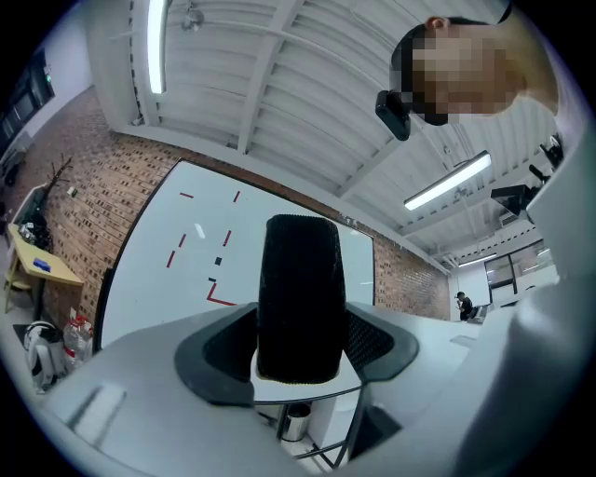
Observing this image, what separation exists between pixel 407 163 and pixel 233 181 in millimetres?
2015

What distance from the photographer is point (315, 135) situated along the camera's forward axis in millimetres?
1424

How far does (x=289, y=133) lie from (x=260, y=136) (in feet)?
1.249

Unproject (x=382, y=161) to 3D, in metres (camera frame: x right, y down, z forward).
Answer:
(0.963, -0.869, 1.362)

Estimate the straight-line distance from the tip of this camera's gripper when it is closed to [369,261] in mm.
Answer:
798

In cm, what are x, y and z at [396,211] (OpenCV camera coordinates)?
(180.7, -46.6, 227.2)

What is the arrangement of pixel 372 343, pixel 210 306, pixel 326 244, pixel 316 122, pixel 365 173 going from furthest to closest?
pixel 365 173 > pixel 316 122 > pixel 210 306 > pixel 326 244 > pixel 372 343

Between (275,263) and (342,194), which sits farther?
(342,194)

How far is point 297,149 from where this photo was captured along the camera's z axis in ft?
5.348

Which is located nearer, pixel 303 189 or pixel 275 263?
pixel 275 263

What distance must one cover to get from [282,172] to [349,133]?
3.077 feet

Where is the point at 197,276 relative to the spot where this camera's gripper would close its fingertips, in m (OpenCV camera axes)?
(-0.354, 0.082, 0.306)

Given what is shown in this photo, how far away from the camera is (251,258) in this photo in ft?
1.698

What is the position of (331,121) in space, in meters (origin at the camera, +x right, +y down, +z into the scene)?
(0.363, -1.249, 1.244)

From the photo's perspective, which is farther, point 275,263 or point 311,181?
point 311,181

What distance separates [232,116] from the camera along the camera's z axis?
1286mm

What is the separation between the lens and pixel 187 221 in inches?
18.00

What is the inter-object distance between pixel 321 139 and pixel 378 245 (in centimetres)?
173.1

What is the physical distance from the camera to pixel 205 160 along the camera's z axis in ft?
4.321

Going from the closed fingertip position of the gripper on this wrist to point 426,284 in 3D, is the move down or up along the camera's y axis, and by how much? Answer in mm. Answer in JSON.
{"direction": "down", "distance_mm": 1034}

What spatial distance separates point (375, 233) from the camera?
6.966ft

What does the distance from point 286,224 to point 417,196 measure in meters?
2.015

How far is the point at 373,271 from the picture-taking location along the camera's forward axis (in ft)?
2.544

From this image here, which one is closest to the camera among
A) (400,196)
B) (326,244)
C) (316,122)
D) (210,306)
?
(326,244)

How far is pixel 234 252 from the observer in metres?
0.498

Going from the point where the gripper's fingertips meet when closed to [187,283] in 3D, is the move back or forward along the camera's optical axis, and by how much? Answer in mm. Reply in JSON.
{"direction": "forward", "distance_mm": 283}

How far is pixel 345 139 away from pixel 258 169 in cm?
109.9
